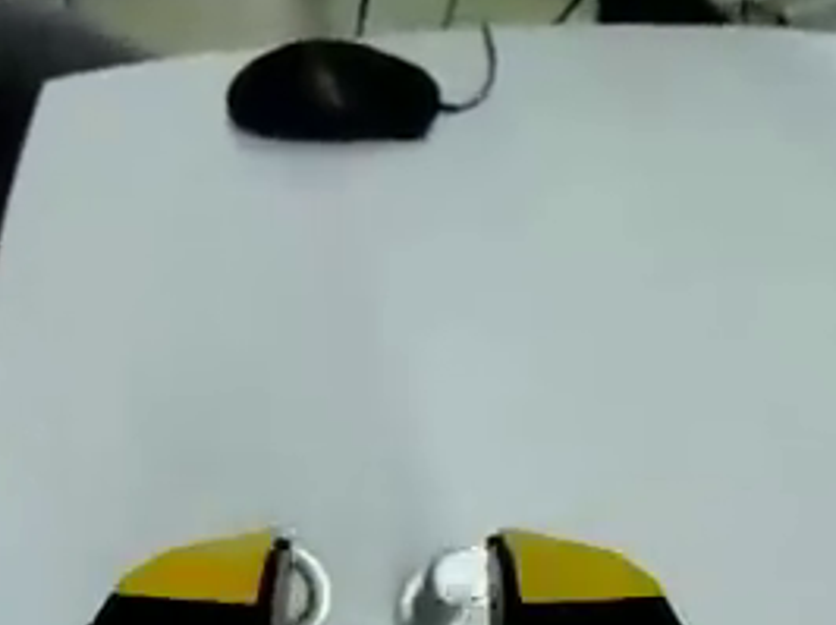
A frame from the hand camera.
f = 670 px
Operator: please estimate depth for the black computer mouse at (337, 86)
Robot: 34.7cm
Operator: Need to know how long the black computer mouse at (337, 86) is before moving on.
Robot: 11.3cm
